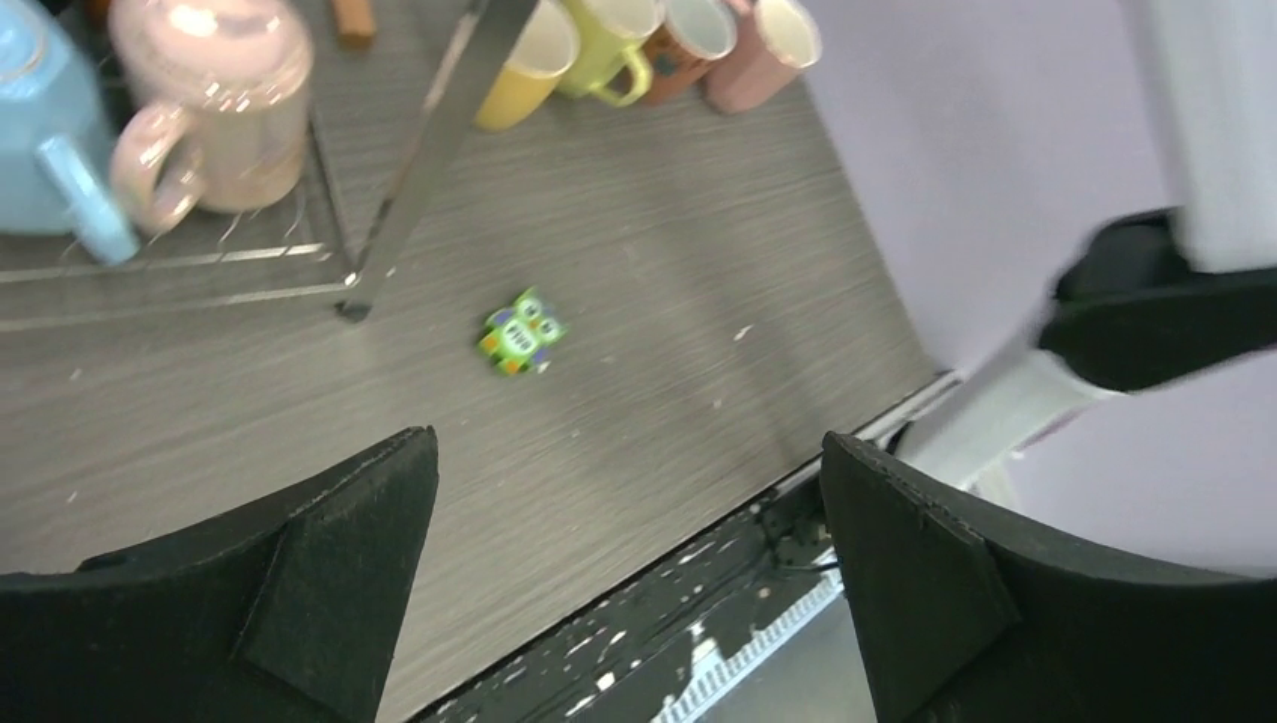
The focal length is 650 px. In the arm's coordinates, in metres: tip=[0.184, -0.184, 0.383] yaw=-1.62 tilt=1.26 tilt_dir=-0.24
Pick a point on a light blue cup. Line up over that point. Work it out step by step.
Light blue cup: at (54, 128)
Spot straight below the gripper: (355, 540)
Gap right in the image ≈ -0.178 m
Gap up in the image ≈ 0.169 m
Image right, in the arm's axes = (cos(yaw), sin(yaw)) = (cos(-1.62), sin(-1.62)) = (-0.049, -0.999)
Image up, in the arm's axes = (-sin(yaw), cos(yaw)) = (0.999, -0.049)
Move = gap right × image right + gap up × image up = -0.178 × (-0.049, -0.999) + 0.169 × (0.999, -0.049) = (0.178, 0.170) m
New position = tip + move = (0.184, -0.184) + (0.178, 0.170) = (0.362, -0.014) m
Distance to move = √(0.178² + 0.170²) = 0.246 m
Already lined up (within 0.02 m)? 0.246 ≥ 0.02, so no
